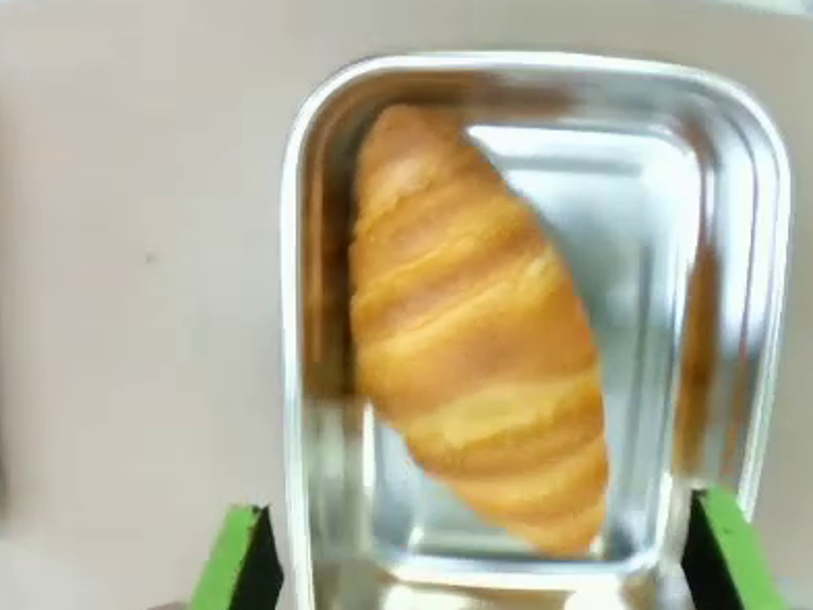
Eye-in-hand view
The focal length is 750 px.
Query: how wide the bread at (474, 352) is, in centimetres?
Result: 6.6 centimetres.
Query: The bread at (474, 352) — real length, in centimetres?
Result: 12.2 centimetres.
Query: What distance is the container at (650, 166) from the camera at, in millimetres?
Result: 227 millimetres.
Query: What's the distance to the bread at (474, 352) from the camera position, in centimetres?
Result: 19.5 centimetres.
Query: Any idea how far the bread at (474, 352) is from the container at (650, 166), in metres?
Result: 0.087 metres.
